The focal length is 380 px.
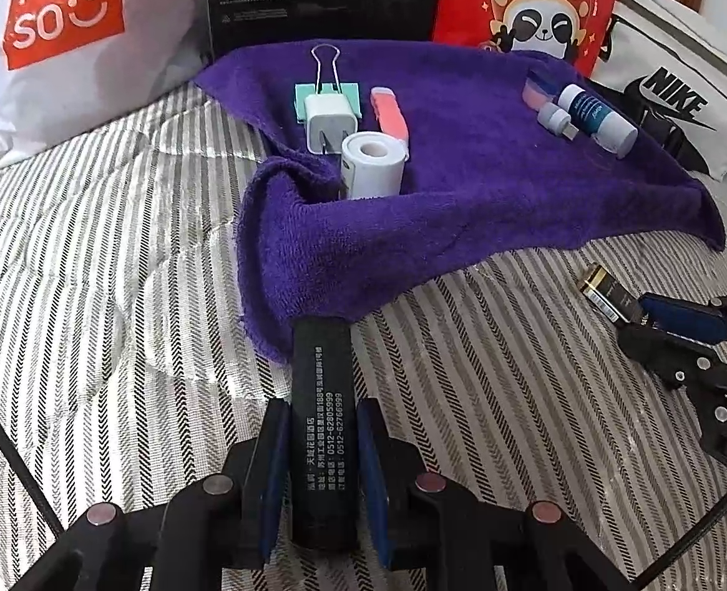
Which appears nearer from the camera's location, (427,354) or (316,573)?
(316,573)

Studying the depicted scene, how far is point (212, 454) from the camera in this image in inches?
4.35

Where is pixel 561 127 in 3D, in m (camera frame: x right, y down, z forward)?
(0.161, -0.134, 0.257)

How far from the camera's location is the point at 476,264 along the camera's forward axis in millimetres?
173

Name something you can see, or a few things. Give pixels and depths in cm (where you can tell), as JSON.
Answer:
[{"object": "bedcover", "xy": [78, 268], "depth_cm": 14.8}, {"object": "white Miniso bag", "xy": [60, 12]}, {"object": "white charger plug", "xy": [328, 121], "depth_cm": 18.7}, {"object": "pink pen", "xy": [389, 110], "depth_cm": 22.4}, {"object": "Nike bag", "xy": [683, 93]}, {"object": "white tape roll", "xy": [372, 162], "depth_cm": 15.4}]

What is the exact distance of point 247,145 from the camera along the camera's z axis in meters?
0.214

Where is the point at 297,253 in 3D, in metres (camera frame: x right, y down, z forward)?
(-0.022, -0.014, 0.126)

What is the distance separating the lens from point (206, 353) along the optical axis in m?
0.131

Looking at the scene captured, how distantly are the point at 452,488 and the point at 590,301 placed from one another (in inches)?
5.51

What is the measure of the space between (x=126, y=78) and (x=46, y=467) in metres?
0.257

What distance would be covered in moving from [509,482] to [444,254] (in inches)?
3.65

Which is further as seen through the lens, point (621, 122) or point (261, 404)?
point (621, 122)

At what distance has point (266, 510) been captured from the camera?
7.2cm

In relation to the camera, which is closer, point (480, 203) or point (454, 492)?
point (454, 492)

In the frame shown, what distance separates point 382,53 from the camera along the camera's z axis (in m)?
0.265

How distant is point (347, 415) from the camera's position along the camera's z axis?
11.4 centimetres

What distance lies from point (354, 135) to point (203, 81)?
0.453 feet

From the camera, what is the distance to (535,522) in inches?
2.55
